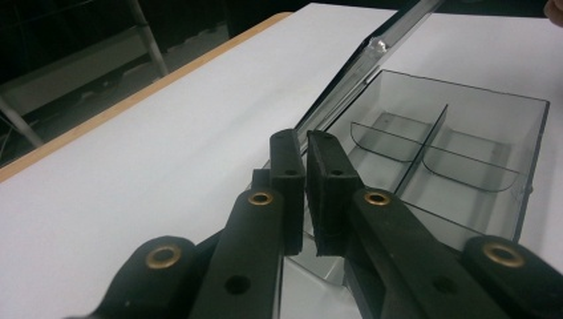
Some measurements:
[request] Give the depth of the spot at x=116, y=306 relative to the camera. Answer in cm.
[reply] Looks like 4.8 centimeters.
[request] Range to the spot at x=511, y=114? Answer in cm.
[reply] I'd estimate 21.8 centimeters.
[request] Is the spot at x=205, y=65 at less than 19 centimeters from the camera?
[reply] no
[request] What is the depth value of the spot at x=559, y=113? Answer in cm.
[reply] About 25.7 centimeters from the camera.
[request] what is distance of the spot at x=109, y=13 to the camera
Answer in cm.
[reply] About 163.4 centimeters.
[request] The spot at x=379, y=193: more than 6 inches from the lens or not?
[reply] no
